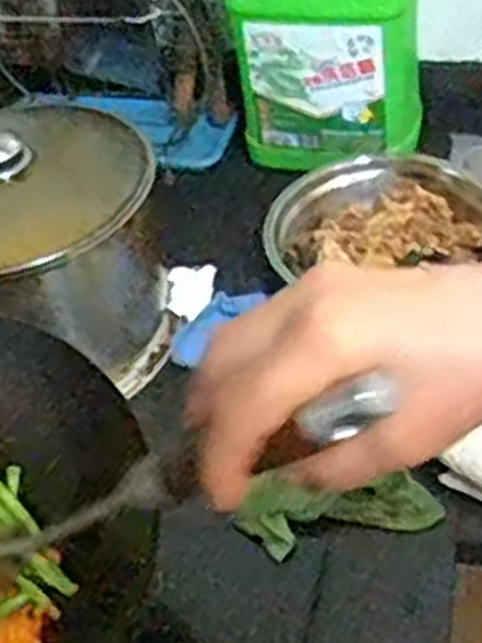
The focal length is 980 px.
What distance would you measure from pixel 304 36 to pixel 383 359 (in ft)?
2.18

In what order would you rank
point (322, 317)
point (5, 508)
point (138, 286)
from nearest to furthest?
point (322, 317), point (5, 508), point (138, 286)

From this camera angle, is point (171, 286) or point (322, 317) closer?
point (322, 317)

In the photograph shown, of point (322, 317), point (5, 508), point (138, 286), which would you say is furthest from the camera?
point (138, 286)

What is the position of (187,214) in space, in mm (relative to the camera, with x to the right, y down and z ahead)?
(-56, -113, 1037)

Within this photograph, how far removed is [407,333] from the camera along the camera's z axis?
0.33 meters

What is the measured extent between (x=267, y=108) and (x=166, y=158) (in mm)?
131

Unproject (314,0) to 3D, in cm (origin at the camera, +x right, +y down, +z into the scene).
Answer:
(6.9, -30.6, 90.7)

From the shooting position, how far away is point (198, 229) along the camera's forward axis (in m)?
1.04

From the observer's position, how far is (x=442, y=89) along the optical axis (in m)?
1.08

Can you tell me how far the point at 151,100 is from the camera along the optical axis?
3.679ft

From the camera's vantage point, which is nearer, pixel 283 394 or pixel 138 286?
pixel 283 394

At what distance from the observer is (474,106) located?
1082 mm

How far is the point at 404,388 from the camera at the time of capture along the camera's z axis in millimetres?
329

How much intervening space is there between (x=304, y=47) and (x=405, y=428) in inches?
26.55

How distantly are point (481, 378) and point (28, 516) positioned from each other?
0.42 m

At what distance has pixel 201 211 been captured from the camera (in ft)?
3.42

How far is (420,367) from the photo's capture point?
0.33 meters

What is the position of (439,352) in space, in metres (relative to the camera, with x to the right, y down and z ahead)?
(0.068, 0.011, 0.332)

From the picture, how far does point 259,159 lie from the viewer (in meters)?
1.05

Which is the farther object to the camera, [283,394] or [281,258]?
[281,258]

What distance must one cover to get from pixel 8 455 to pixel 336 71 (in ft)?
1.60

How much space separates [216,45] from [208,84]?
45 millimetres
